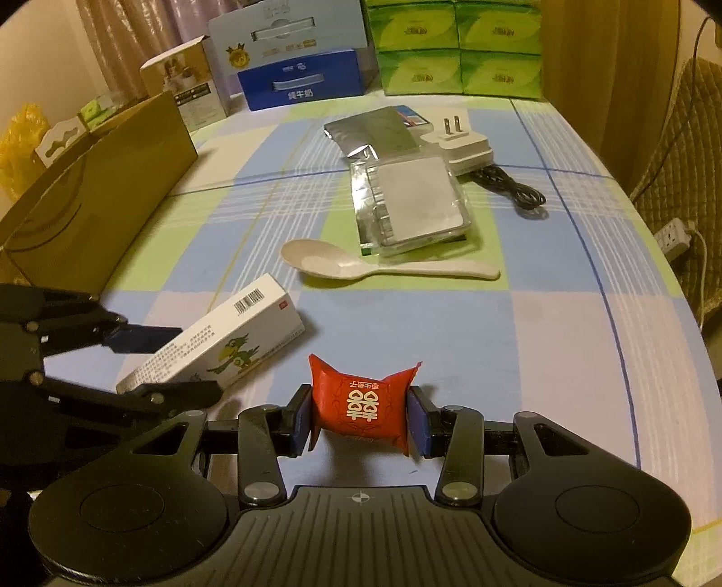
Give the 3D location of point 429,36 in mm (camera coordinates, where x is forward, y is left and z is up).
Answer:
(378, -106, 418)

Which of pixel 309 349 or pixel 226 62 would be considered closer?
pixel 309 349

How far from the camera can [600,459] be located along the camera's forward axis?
5.6 centimetres

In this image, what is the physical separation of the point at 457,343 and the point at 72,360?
0.353 metres

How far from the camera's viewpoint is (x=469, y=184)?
0.300 metres

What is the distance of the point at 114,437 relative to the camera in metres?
0.103

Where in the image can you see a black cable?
[515, 190]

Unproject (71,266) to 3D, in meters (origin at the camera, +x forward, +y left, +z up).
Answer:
(0.252, 0.298, 0.047)

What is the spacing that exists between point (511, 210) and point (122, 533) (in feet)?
1.040

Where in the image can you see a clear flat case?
[417, 206]

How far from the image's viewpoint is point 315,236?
0.937 ft

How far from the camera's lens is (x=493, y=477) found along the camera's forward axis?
0.138 metres

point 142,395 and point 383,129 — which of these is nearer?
point 142,395

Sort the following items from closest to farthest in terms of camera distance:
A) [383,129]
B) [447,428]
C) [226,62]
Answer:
[447,428], [383,129], [226,62]

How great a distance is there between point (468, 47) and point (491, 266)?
40.3 centimetres

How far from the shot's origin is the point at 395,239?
0.230 meters

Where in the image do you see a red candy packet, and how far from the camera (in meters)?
(361, 401), 0.135 meters

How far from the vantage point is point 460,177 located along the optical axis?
1.015 ft

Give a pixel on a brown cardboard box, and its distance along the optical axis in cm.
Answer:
(99,193), 27.7 cm

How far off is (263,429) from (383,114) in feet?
1.092

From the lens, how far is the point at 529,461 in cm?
6.3

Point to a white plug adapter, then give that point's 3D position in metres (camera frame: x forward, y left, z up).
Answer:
[460,144], at (0.285, -0.096, 0.160)

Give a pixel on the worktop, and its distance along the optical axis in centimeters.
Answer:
(563,339), 18.8 centimeters
